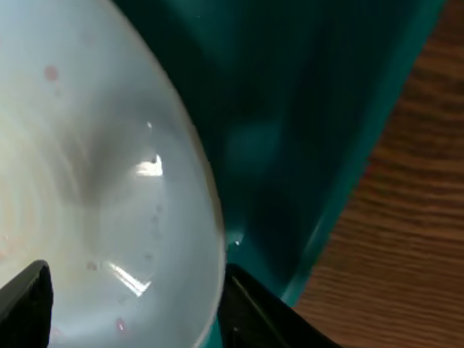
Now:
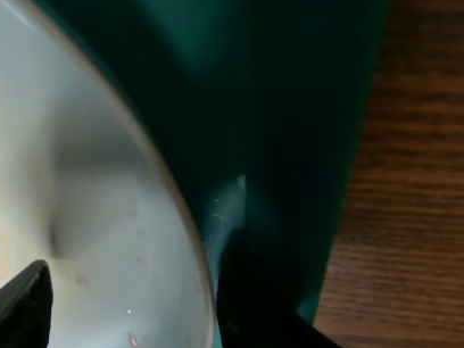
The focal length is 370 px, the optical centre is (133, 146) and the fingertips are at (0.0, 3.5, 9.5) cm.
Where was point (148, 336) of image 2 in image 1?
[139, 323]
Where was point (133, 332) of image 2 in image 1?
[123, 318]
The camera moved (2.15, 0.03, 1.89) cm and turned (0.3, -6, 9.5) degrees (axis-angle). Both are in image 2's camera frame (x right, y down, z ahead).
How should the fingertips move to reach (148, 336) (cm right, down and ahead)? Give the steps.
In image 1: (139, 323)
Lens distortion: small
With the camera's turn undone = (139, 323) rotated by (-0.3, 6, -9.5) degrees = (208, 321)
Shift in x = 208 - 148 = 60 px
Pixels from centre = 208 - 133 = 75 px
Depth = (focal length * move right - pixels from centre * move ahead) / shift = (370 * 2.15 - 75 * 1.89) / 60 = (795.5 - 141.75) / 60 = 653.75 / 60 = 10.9 cm
Right of the camera = (x - centre x) * depth / focal length = (148 - 133) * 10.9 / 370 = 0.4 cm
Down from the camera = (y - centre y) * depth / focal length = (336 - 146) * 10.9 / 370 = 5.6 cm
Offset = (right, down, depth) - fingertips = (0.4, 5.6, 10.9) - (0.0, 3.5, 9.5) = (0.4, 2.1, 1.4) cm
Would the fingertips close on that exact spot? no
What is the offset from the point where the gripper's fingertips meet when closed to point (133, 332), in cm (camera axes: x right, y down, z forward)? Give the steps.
In image 1: (123, 318)
Lens distortion: small
With the camera's turn undone = (123, 318) rotated by (-0.3, 6, -9.5) degrees = (191, 318)
Shift in x = 191 - 133 = 58 px
Pixels from centre = 191 - 133 = 58 px
Depth = (focal length * move right - pixels from centre * move ahead) / shift = (370 * 2.15 - 58 * 1.89) / 58 = (795.5 - 109.62) / 58 = 685.88 / 58 = 11.8 cm
Right of the camera = (x - centre x) * depth / focal length = (133 - 133) * 11.8 / 370 = 0.0 cm
Down from the camera = (y - centre y) * depth / focal length = (332 - 146) * 11.8 / 370 = 5.9 cm
Offset = (right, down, depth) - fingertips = (0.0, 5.9, 11.8) - (0.0, 3.5, 9.5) = (0.0, 2.4, 2.3) cm
Would the fingertips close on that exact spot? no
